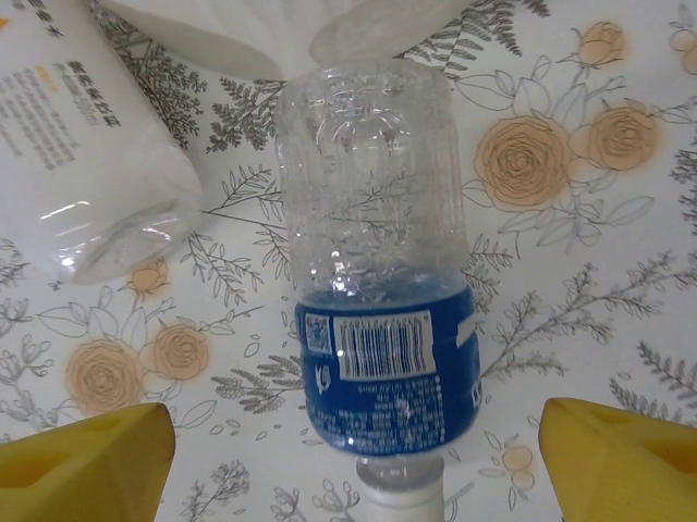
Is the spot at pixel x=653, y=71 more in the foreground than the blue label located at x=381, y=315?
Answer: No
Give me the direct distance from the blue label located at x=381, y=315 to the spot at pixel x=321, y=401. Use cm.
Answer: 3.6 centimetres
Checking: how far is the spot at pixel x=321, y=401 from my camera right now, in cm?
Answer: 13.5 centimetres
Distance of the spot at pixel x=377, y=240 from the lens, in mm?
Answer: 138 millimetres
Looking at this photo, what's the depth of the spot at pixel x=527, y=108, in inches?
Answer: 7.1 inches
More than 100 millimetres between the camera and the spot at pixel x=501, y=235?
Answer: Yes
